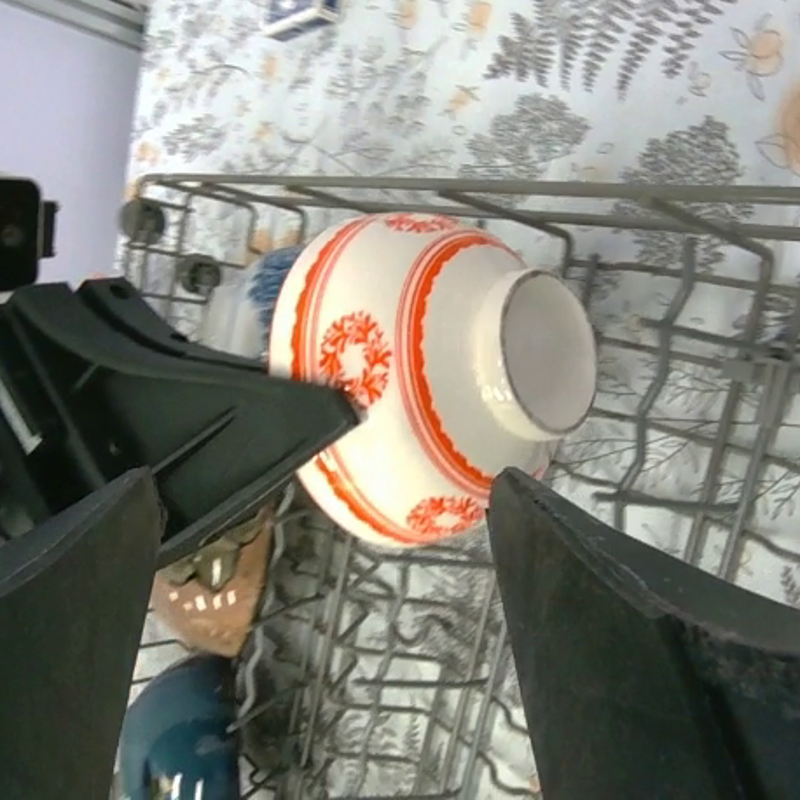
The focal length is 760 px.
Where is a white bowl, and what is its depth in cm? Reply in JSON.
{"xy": [420, 320], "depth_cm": 20.6}
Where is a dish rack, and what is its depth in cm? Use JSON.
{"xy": [734, 311], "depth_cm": 28.6}
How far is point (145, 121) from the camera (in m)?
0.695
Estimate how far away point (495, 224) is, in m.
0.378
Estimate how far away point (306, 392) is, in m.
0.210
